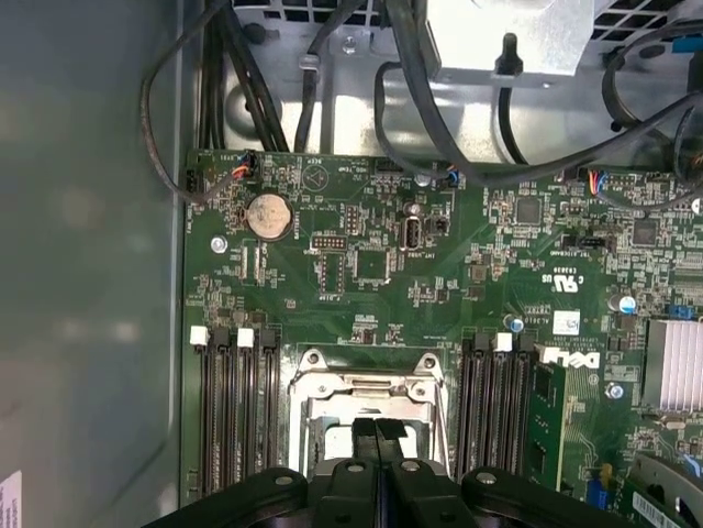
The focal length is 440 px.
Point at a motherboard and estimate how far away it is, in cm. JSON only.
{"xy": [509, 319], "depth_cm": 21.2}
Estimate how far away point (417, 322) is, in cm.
21.2
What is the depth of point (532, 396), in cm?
20.6
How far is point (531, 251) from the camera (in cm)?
21.1
